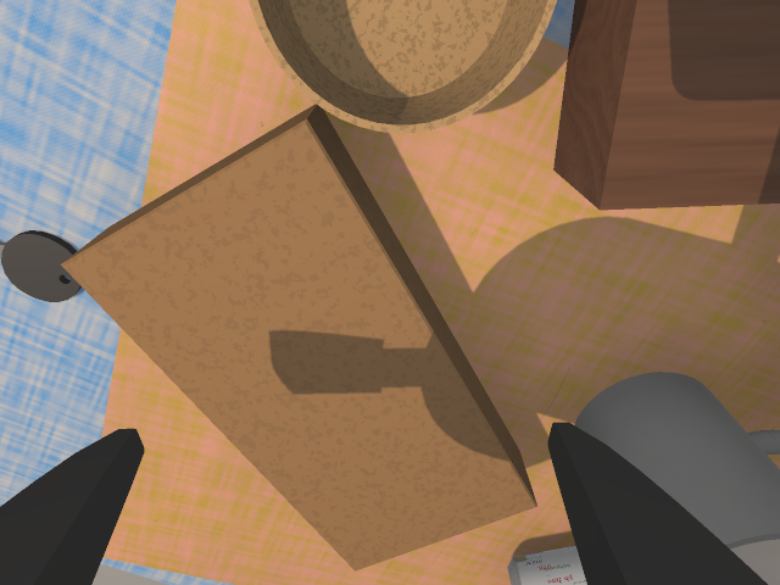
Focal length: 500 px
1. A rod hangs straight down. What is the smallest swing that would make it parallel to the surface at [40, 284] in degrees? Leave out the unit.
90
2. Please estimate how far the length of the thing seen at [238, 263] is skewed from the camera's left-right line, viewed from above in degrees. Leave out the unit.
62
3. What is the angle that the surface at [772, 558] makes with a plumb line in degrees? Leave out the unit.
0
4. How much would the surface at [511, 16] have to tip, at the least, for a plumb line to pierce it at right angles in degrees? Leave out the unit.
84
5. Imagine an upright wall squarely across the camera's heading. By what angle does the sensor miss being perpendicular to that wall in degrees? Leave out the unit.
29
